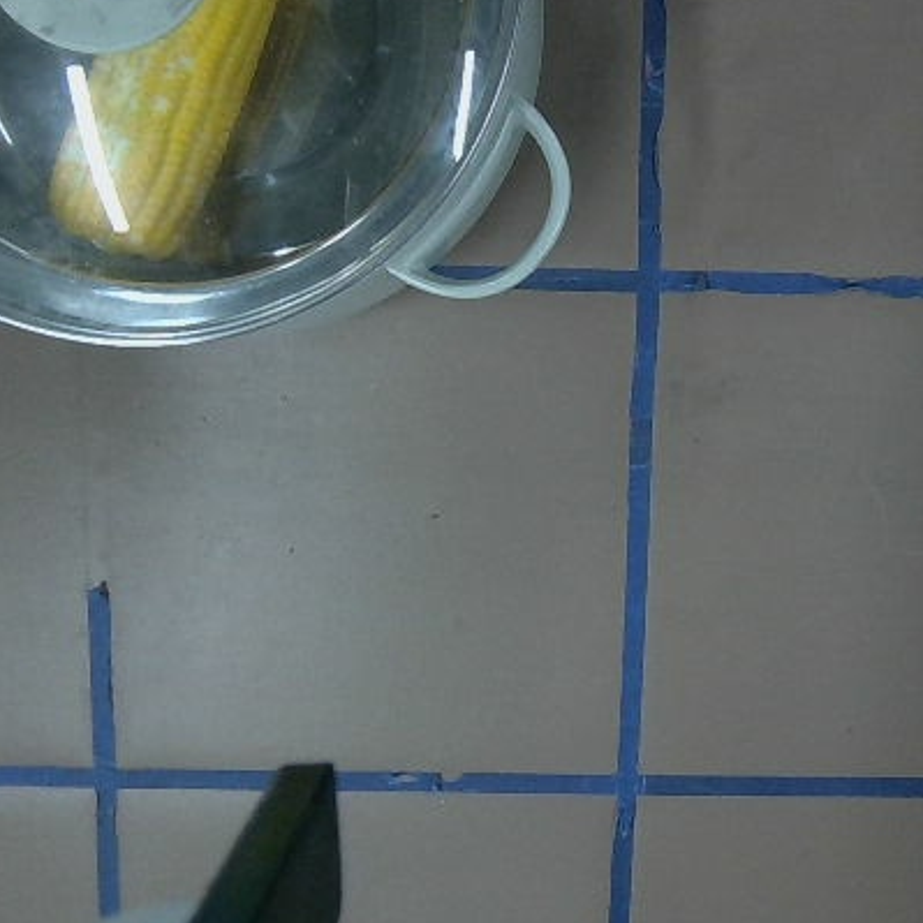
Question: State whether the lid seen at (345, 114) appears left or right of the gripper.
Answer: That's left.

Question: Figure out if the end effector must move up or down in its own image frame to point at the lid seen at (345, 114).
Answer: Move the hand up.

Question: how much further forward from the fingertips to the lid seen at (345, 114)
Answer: Close to 0.28 m.

